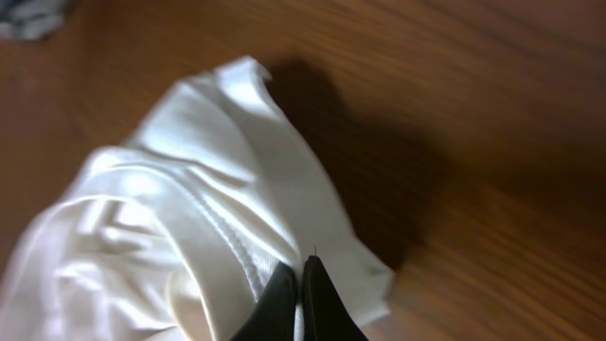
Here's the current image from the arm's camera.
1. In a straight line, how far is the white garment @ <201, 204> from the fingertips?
58 mm
